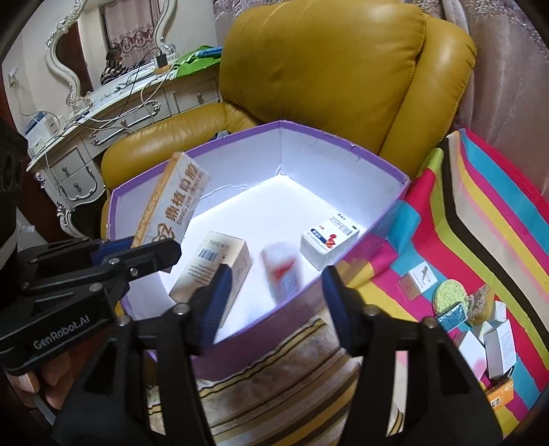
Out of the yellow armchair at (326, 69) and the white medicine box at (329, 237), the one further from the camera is the yellow armchair.
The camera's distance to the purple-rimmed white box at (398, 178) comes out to 0.231 m.
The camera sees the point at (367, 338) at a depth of 0.064 m.
